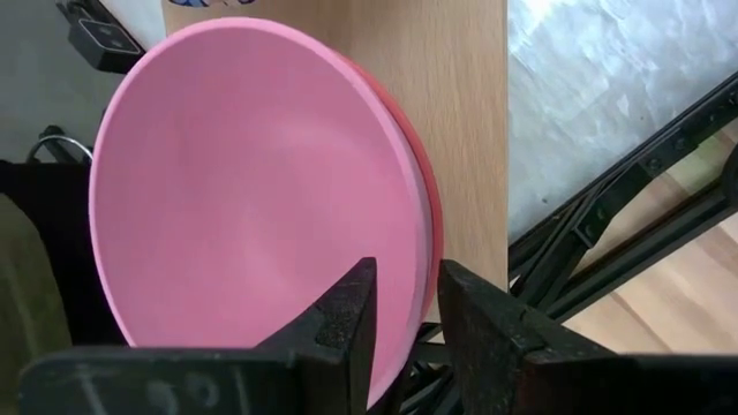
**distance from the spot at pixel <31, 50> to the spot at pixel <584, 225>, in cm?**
Straight-line distance, the spot at pixel <31, 50> to the spot at pixel <584, 225>: 212.7 centimeters.

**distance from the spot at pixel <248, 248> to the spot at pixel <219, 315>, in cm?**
Straight-line distance, the spot at pixel <248, 248> to the spot at pixel <219, 315>: 3.4 centimeters.

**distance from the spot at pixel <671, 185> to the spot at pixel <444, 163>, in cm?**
Straight-line distance, the spot at pixel <671, 185> to the spot at pixel <444, 163>: 21.3 centimeters.

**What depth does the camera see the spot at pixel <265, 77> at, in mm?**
From the lens, the spot at pixel <265, 77> is about 146 millimeters away.

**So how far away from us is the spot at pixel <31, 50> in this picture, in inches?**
The estimated depth of the spot at pixel <31, 50> from the camera is 60.3 inches.

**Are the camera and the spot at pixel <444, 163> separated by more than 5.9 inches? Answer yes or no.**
Yes.

